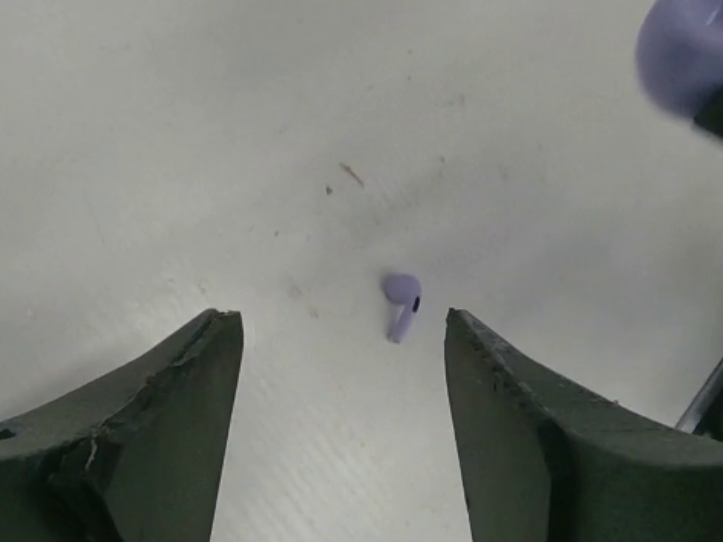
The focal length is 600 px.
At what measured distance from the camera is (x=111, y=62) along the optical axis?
0.251 metres

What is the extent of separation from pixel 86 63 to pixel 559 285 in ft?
0.883

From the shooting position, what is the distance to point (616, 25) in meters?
0.421

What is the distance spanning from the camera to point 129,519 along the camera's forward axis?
7.8cm

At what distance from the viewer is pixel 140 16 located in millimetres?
261

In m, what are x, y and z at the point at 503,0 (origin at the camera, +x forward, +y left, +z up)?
(0.372, -0.089, 0.169)

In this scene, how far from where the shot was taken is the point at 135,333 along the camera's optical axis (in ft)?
0.776

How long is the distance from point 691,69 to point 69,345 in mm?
217

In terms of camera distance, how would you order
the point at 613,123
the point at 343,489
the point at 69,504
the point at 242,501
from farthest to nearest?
the point at 613,123, the point at 343,489, the point at 242,501, the point at 69,504

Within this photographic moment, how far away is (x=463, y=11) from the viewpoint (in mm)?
354

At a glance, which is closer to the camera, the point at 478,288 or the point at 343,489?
the point at 343,489

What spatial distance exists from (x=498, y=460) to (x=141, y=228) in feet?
0.628

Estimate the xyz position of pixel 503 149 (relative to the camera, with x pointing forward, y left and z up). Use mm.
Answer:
(348, -82, 70)

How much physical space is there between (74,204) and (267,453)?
0.129 m

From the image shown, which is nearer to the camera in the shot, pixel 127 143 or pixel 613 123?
pixel 127 143

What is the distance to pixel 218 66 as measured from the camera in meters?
0.274

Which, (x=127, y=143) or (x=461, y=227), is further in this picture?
(x=461, y=227)

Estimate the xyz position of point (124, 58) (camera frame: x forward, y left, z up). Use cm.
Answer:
(25.5, 10.3, 9.3)

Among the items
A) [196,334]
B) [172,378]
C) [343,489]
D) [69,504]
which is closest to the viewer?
[69,504]

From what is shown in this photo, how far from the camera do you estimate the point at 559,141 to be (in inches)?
14.58

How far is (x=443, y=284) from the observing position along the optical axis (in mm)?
310

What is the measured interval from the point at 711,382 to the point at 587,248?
0.127m

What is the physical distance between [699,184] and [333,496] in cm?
34.1
